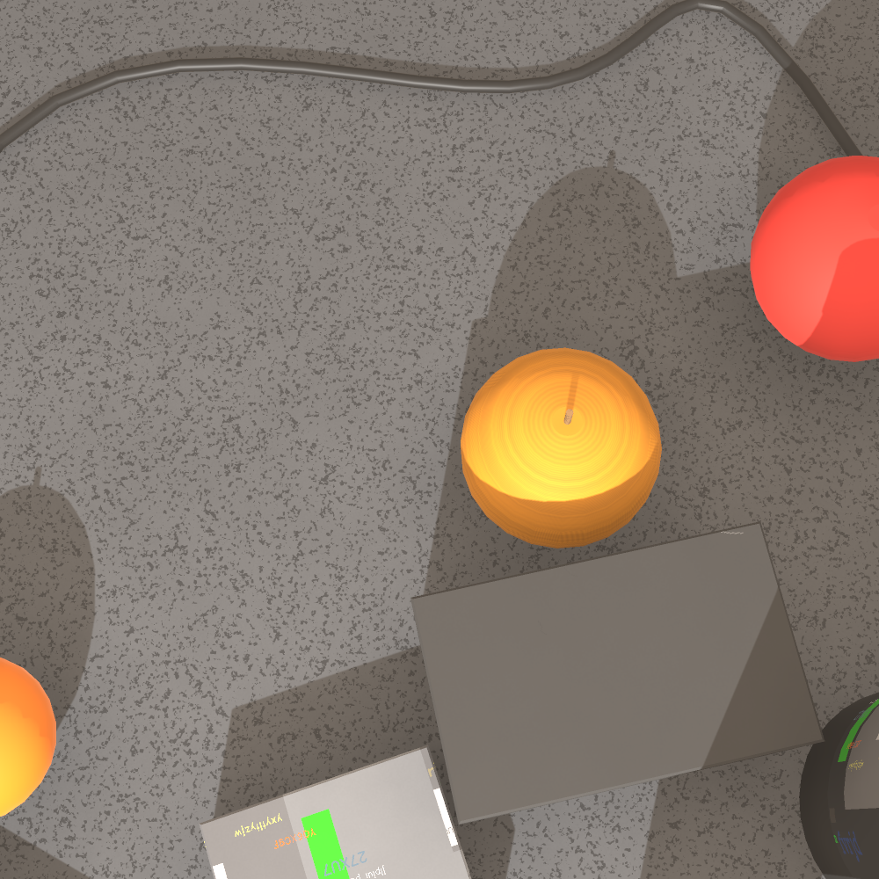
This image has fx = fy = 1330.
camera to the box at <613, 671> distance pls
Answer in millimetres. Just the number. 436
Give me the depth of point <54, 446>. Answer in millimetres. Just the number. 539
How do point <170, 251> and point <632, 388> compare, which is closer to the camera? point <632, 388>
